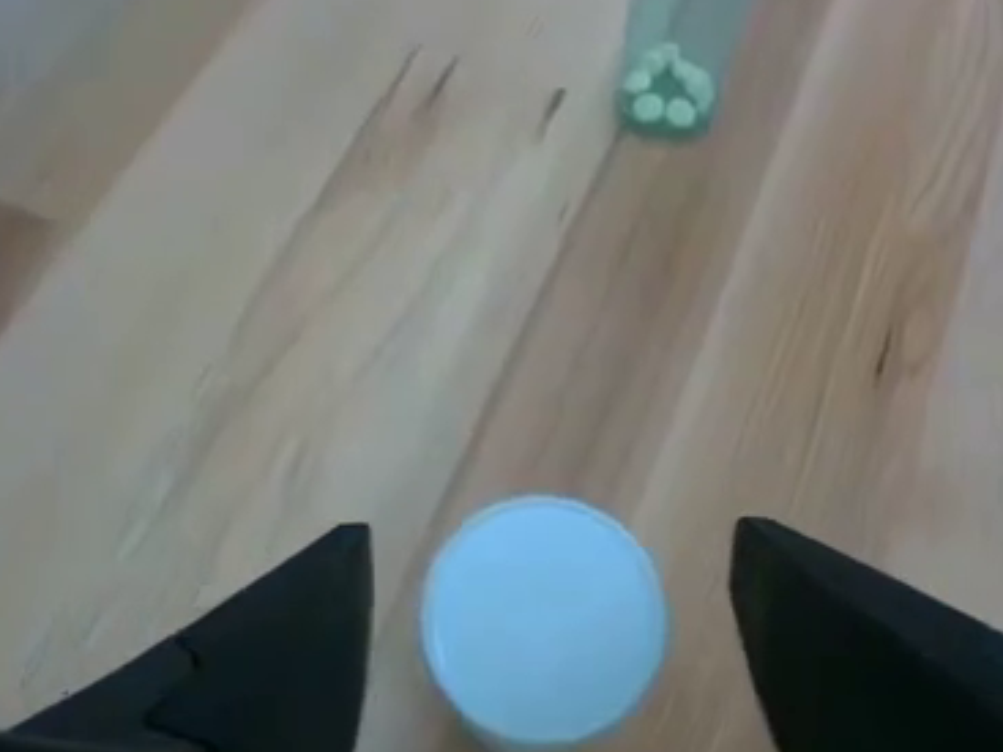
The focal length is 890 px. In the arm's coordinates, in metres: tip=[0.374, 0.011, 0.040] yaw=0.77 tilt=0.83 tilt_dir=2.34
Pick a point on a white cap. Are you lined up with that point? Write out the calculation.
White cap: pixel (542, 624)
Going straight down, the gripper lands at: (552, 561)
Offset right in the picture: about -0.003 m
Offset up in the picture: about -0.011 m
Picture right, in the arm's axes = (cos(yaw), sin(yaw)) = (cos(0.77), sin(0.77)) = (0.718, 0.696)
Picture up, in the arm's axes = (-sin(yaw), cos(yaw)) = (-0.696, 0.718)
Move = offset right * picture right + offset up * picture up = -0.003 * (0.718, 0.696) + (-0.011) * (-0.696, 0.718) = (0.006, -0.010) m
Target = tip + move = (0.374, 0.011) + (0.006, -0.010) = (0.380, 0.001) m
Distance to move = sqrt(0.006^2 + (-0.010)^2) = 0.012 m
Lined up (within 0.02 m)? 0.012 < 0.02, so yes
